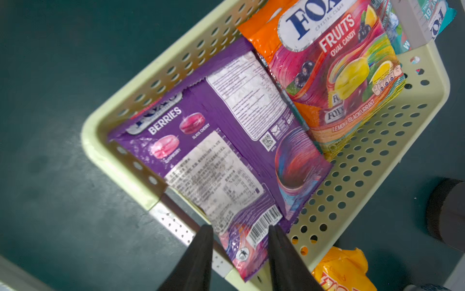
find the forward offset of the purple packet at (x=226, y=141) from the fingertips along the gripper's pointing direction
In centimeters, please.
Around 6.1 cm to go.
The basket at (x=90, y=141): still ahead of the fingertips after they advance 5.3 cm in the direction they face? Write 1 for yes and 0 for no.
0
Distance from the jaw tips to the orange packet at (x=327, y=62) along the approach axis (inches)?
4.5 in ahead.
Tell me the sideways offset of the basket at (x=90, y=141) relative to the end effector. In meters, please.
It's 0.094 m left.
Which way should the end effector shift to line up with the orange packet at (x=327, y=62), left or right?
The orange packet at (x=327, y=62)? right.
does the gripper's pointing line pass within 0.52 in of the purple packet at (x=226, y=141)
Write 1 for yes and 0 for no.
0
